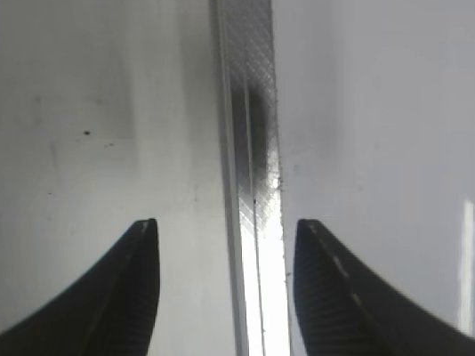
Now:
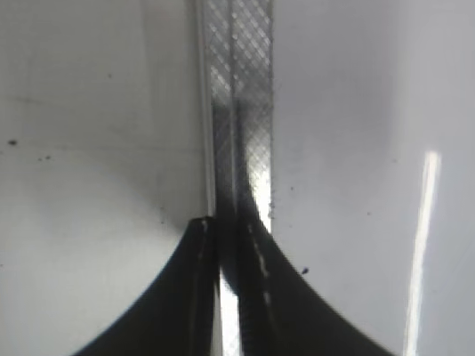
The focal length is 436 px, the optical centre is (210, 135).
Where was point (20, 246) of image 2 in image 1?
[87, 217]
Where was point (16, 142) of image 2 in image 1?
[89, 133]
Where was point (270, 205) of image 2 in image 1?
[279, 179]
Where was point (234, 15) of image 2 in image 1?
[247, 35]
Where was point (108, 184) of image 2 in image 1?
[155, 166]
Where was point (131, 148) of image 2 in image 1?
[172, 137]
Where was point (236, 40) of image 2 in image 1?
[248, 52]
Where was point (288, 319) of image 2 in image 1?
on the gripper
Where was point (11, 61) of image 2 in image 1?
[89, 72]
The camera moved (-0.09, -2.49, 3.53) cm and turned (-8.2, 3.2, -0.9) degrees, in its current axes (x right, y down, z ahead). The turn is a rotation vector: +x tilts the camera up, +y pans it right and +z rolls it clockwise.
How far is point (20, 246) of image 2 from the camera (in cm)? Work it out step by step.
Match in image 1: (87, 217)
Lens distortion: small
Without the rotation = (87, 217) rotated by (8.2, -3.2, 0.9) degrees = (62, 152)
Parallax in y = 152 - 246 = -94 px
Pixels from centre = 152 - 135 = 17 px
Depth = (focal length * move down - pixels from centre * move ahead) / parallax = (436 * (-2.49) - 17 * 3.53) / (-94) = (-1085.64 - 60.01) / (-94) = -1145.65 / (-94) = 12.2 cm
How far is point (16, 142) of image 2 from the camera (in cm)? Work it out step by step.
Match in image 1: (89, 133)
Lens distortion: small
Without the rotation = (89, 133) rotated by (8.2, -3.2, 0.9) degrees = (61, 67)
Parallax in y = 67 - 142 = -75 px
Pixels from centre = 67 - 135 = -68 px
Depth = (focal length * move down - pixels from centre * move ahead) / parallax = (436 * (-2.49) - (-68) * 3.53) / (-75) = (-1085.64 - (-240.04)) / (-75) = -845.6 / (-75) = 11.3 cm
